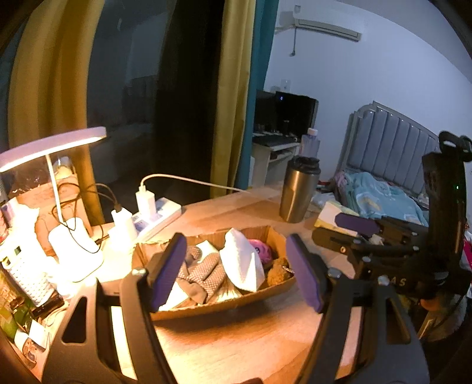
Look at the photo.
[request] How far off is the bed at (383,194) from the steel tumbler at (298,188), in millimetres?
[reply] ~1548mm
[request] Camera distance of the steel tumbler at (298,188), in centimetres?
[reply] Somewhere near 41.7cm.
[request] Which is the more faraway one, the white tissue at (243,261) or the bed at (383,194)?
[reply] The bed is further away.
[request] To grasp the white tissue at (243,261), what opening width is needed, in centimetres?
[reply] 5.8cm
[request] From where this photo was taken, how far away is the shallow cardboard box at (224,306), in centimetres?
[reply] About 21.8cm from the camera.
